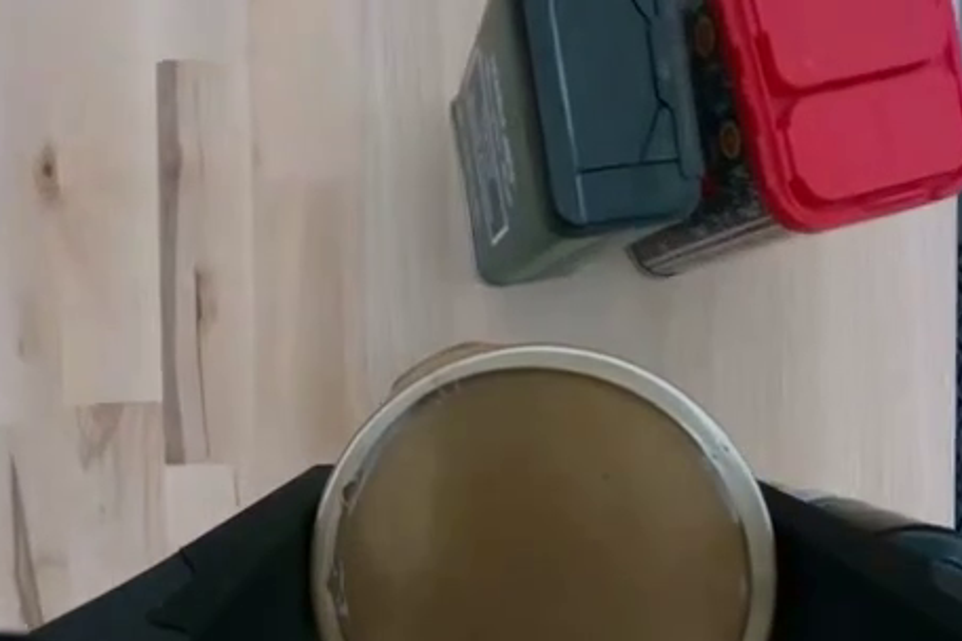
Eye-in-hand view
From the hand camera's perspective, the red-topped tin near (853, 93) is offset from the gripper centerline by 2.5 in up.
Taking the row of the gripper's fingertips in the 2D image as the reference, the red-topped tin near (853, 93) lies above it.
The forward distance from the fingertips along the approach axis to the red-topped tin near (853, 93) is 2.0 in.
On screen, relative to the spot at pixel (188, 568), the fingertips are higher.
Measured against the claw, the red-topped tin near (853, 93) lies right.
